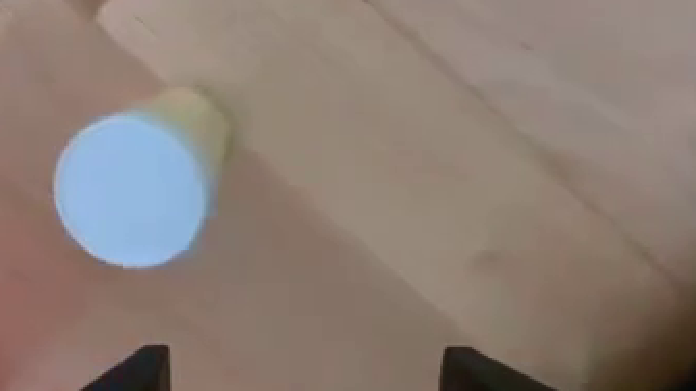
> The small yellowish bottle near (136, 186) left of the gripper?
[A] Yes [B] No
A
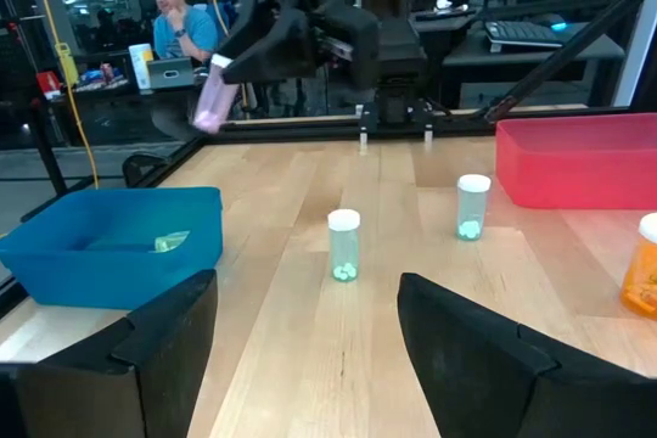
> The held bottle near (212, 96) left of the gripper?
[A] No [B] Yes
B
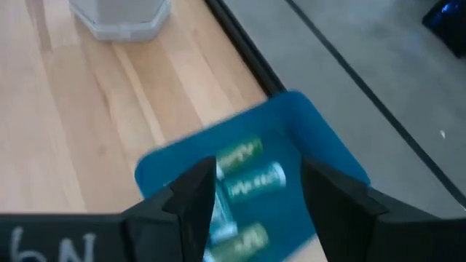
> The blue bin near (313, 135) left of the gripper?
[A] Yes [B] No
B
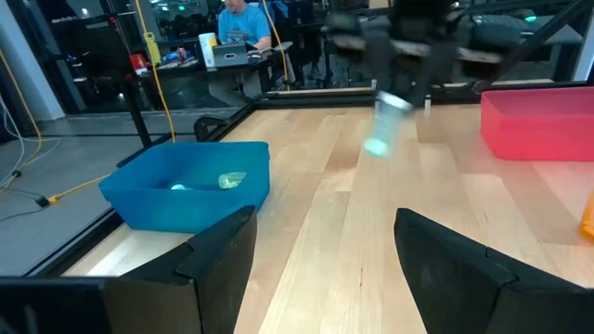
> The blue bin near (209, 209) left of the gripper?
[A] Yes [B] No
A
